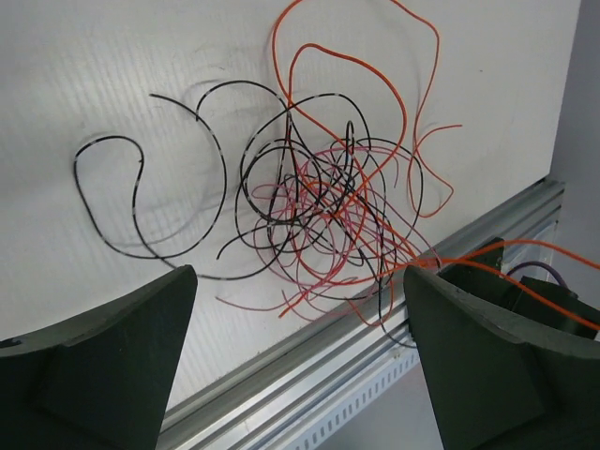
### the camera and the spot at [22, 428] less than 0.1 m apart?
yes

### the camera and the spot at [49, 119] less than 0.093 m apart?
no

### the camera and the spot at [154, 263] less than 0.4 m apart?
yes

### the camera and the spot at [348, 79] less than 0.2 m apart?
no

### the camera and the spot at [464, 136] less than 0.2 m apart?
no

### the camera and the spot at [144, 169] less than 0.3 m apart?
yes

